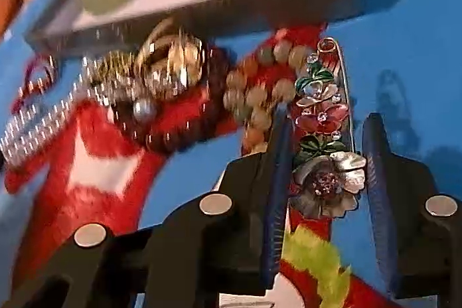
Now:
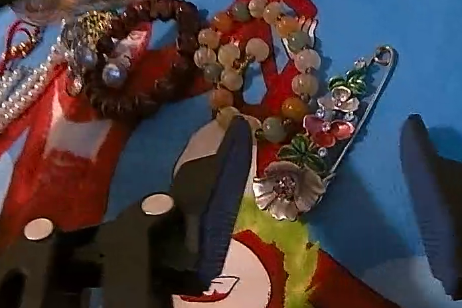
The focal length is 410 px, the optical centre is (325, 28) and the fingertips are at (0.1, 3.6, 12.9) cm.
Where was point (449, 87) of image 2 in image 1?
out of view
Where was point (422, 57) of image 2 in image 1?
[439, 93]
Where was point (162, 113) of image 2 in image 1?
[192, 151]
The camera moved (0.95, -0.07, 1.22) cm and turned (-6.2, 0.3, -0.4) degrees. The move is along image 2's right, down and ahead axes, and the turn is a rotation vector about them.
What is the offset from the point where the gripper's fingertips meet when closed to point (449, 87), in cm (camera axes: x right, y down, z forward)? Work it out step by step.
In image 1: out of view, so can't triangulate
Estimated depth ≈ 13.7 cm
Right of the camera ≈ 4.3 cm
Down from the camera ≈ 2.1 cm
Offset = (right, down, depth) - fingertips = (4.3, 2.1, 13.7) - (0.1, 3.6, 12.9) = (4.2, -1.5, 0.8) cm
Would the fingertips close on that exact spot? maybe
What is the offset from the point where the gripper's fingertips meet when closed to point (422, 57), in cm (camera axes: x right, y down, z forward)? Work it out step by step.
In image 1: (439, 93)
Lens distortion: too large to triangulate
Estimated depth ≈ 14.9 cm
Right of the camera = (x - centre x) · depth / focal length = (422 - 325) · 14.9 / 410 = 3.5 cm
Down from the camera = (y - centre y) · depth / focal length = (57 - 28) · 14.9 / 410 = 1.1 cm
Offset = (right, down, depth) - fingertips = (3.5, 1.1, 14.9) - (0.1, 3.6, 12.9) = (3.4, -2.5, 2.0) cm
Would the fingertips close on that exact spot? no
